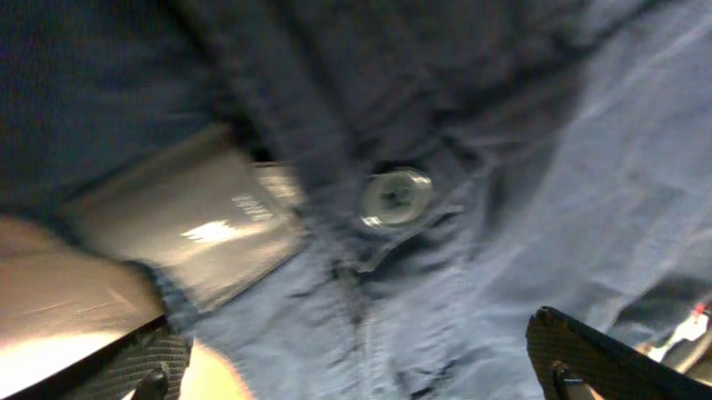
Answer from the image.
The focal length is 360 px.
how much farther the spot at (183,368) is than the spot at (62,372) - 32 mm
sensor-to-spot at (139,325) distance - 95 mm
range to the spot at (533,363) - 94 mm
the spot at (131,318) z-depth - 94 mm
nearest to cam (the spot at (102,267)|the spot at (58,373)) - The spot at (58,373)
